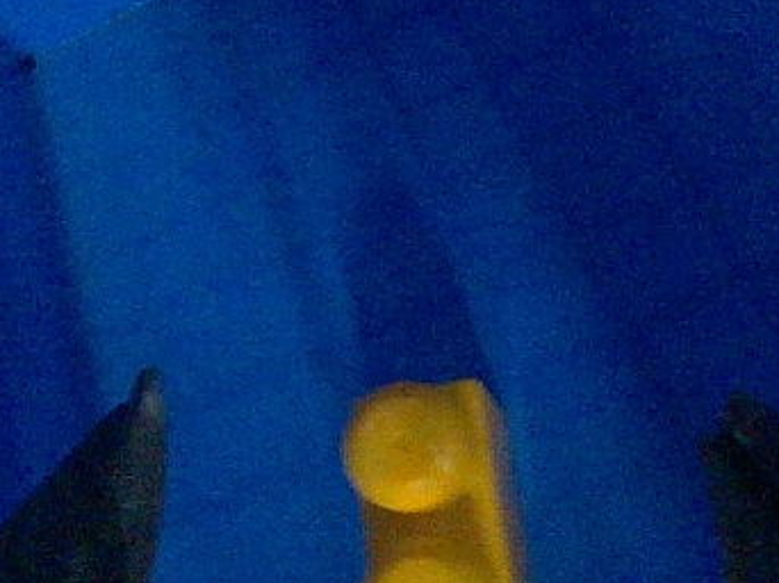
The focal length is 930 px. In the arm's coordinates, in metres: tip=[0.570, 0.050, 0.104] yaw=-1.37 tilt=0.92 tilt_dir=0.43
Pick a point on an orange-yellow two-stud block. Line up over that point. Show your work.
Orange-yellow two-stud block: pixel (438, 536)
Where the gripper would land: (572, 510)
Error right in the picture: about -0.024 m
Error up in the picture: about -0.006 m
Picture right, in the arm's axes = (cos(yaw), sin(yaw)) = (cos(-1.37), sin(-1.37)) = (0.199, -0.980)
Picture up, in the arm's axes = (-sin(yaw), cos(yaw)) = (0.980, 0.199)
Move = error right * picture right + error up * picture up = -0.024 * (0.199, -0.980) + (-0.006) * (0.980, 0.199) = (-0.011, 0.022) m
Target = tip + move = (0.570, 0.050) + (-0.011, 0.022) = (0.559, 0.072) m
Length of the move = sqrt((-0.011)^2 + 0.022^2) = 0.025 m
Already lined up (within 0.02 m)? 0.025 >= 0.02, so no
